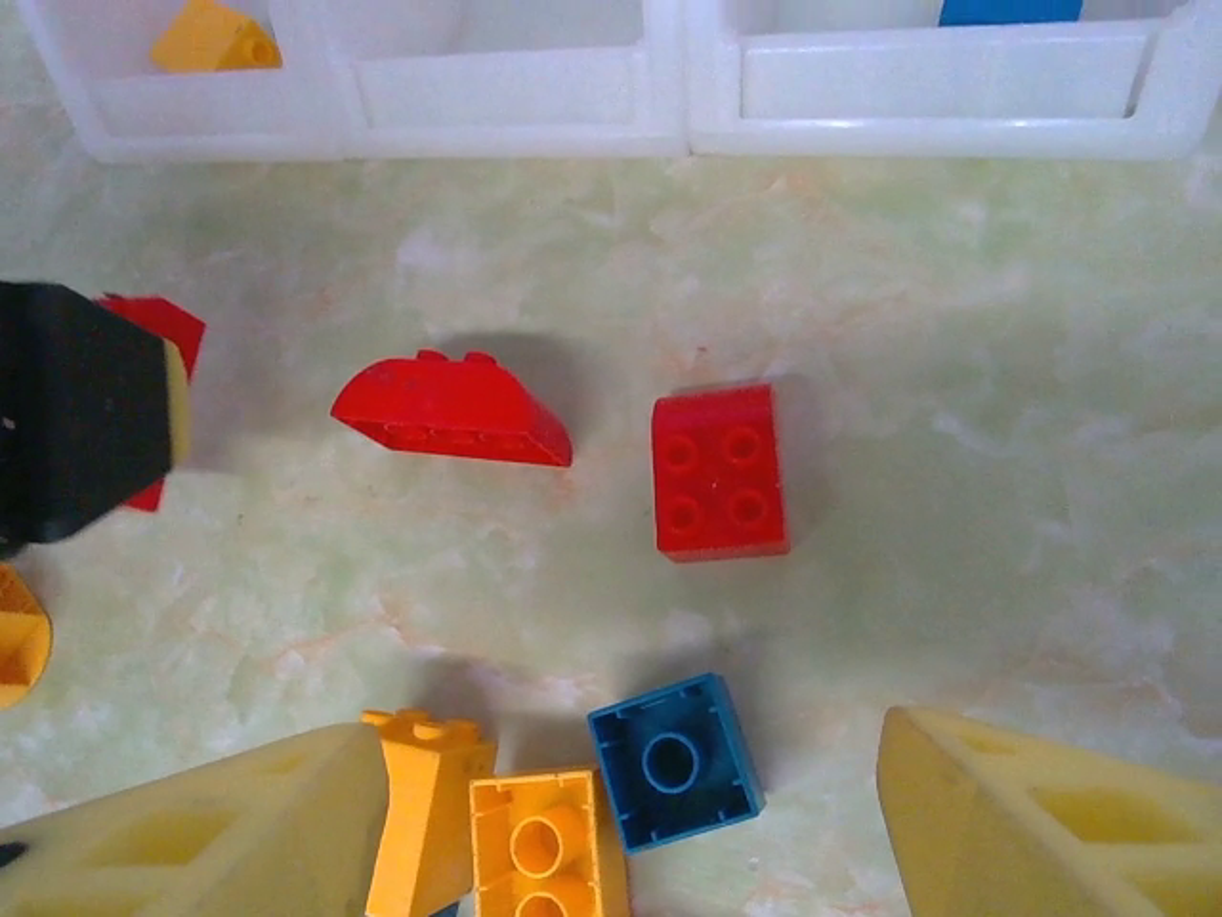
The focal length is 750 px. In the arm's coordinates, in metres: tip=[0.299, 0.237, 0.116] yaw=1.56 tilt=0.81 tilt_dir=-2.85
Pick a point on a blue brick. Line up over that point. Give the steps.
Blue brick: pixel (680, 778)
Going straight down, the gripper lands at: (744, 733)
Gap right in the image ≈ -0.016 m
Gap up in the image ≈ -0.009 m
Image right, in the arm's axes = (cos(yaw), sin(yaw)) = (cos(1.56), sin(1.56)) = (0.011, 1.000)
Image up, in the arm's axes = (-sin(yaw), cos(yaw)) = (-1.000, 0.011)
Move = gap right * image right + gap up * image up = -0.016 * (0.011, 1.000) + (-0.009) * (-1.000, 0.011) = (0.009, -0.016) m
Target = tip + move = (0.299, 0.237) + (0.009, -0.016) = (0.308, 0.221) m
Length of the move = sqrt(0.009^2 + (-0.016)^2) = 0.018 m
Lined up before moving (within 0.02 m)? 0.018 < 0.02, so yes
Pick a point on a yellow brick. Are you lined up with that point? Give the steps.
Yellow brick: pixel (210, 37)
Going straight down, the gripper lands at: (744, 733)
Gap right in the image ≈ -0.178 m
Gap up in the image ≈ 0.249 m
Image right, in the arm's axes = (cos(yaw), sin(yaw)) = (cos(1.56), sin(1.56)) = (0.011, 1.000)
Image up, in the arm's axes = (-sin(yaw), cos(yaw)) = (-1.000, 0.011)
Move = gap right * image right + gap up * image up = -0.178 * (0.011, 1.000) + 0.249 * (-1.000, 0.011) = (-0.251, -0.175) m
Target = tip + move = (0.299, 0.237) + (-0.251, -0.175) = (0.048, 0.062) m
Length of the move = sqrt((-0.251)^2 + (-0.175)^2) = 0.306 m
Lined up (within 0.02 m)? 0.306 >= 0.02, so no
